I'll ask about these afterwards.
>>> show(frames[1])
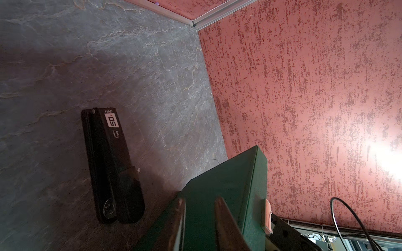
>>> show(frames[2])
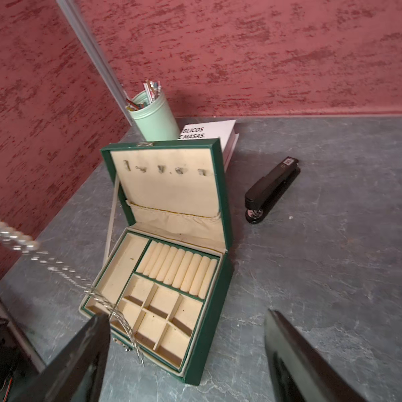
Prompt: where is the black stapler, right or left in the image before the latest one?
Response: left

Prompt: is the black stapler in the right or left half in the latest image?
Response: right

